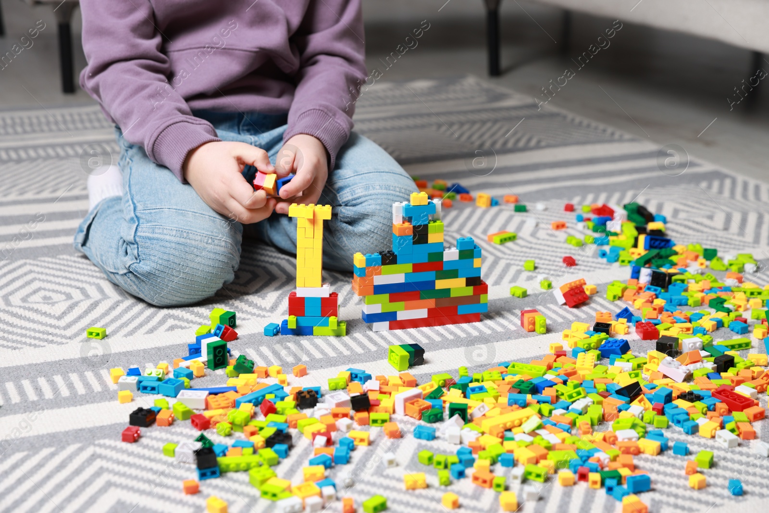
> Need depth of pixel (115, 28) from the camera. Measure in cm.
104.3 centimetres, roughly.
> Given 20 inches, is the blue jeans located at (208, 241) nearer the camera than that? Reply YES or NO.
NO
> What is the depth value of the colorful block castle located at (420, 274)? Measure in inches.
About 37.9 inches from the camera.
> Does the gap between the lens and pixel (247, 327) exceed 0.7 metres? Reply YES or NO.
YES
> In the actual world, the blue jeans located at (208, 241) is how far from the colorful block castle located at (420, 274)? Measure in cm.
roughly 18.4 centimetres
